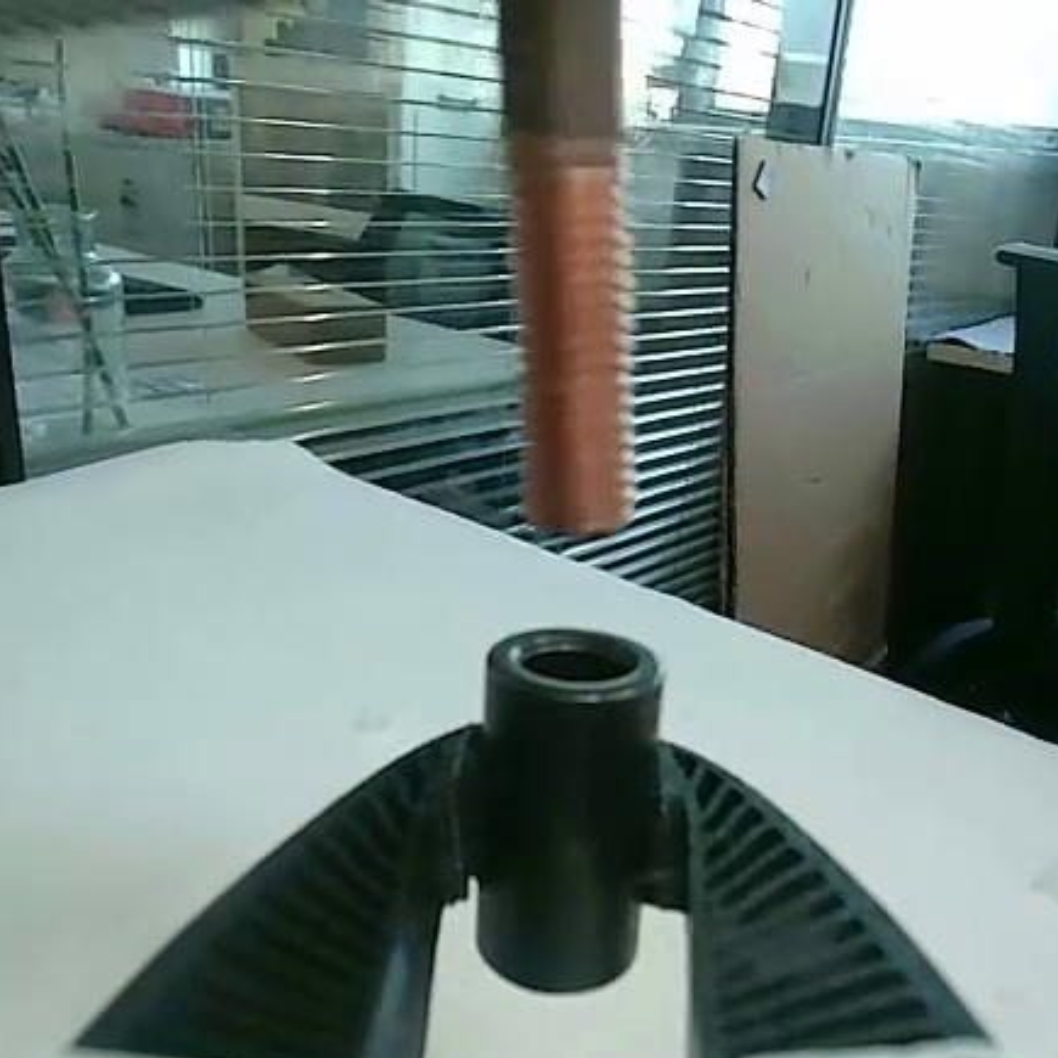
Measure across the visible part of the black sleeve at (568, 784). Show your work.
True span ≈ 4.5 cm
Edges: (551, 628), (592, 991)
Span in the image = √((592 − 551)² + (991 − 628)²) = 365 px
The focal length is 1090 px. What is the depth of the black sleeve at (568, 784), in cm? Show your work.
Depth = focal length × true span ÷ span in the image = 1090 × 4.5 ÷ 365 = 13.4 cm
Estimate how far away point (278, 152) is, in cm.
90.2
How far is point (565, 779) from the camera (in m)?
0.126
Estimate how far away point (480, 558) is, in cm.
64.4
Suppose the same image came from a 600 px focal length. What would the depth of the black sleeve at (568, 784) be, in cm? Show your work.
Depth = focal length × true span ÷ span in the image = 600 × 4.5 ÷ 365 = 7.4 cm
